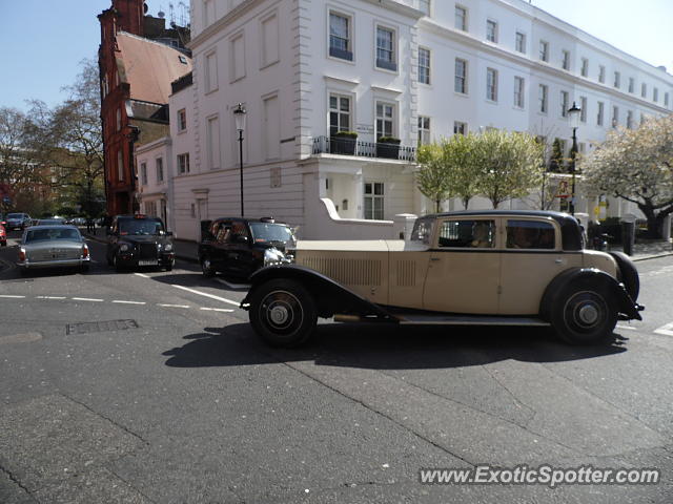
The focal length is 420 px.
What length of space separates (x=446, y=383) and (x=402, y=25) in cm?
2040

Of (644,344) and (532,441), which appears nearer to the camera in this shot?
(532,441)

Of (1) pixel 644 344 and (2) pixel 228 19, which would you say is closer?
(1) pixel 644 344

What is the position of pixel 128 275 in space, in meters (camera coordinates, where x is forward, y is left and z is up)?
(12.65, 6.18, -0.70)

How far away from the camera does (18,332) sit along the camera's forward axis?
6.42 meters

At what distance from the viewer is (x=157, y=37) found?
161 ft

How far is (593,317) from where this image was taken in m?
5.50

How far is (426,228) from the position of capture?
5949mm

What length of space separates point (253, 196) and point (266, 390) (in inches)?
698

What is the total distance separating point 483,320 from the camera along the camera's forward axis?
5305 millimetres

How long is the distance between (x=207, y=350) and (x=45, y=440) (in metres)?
2.27

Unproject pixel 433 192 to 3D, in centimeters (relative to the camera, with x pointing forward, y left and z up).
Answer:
(1931, -442, 270)

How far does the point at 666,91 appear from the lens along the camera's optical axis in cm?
4522

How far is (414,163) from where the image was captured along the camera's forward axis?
2042cm

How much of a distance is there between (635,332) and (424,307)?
3.55 m

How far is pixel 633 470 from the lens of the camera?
9.57 ft

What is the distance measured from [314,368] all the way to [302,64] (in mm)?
16011

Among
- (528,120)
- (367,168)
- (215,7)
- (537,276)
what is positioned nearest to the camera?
(537,276)

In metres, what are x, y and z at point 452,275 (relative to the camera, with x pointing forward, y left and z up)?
(5.48, -1.50, -0.31)

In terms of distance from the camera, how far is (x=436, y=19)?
23141 millimetres

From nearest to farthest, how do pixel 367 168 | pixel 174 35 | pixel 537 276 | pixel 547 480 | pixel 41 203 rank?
pixel 547 480 → pixel 537 276 → pixel 367 168 → pixel 174 35 → pixel 41 203

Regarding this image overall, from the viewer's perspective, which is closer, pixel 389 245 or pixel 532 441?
pixel 532 441

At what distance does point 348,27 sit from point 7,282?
53.9 ft
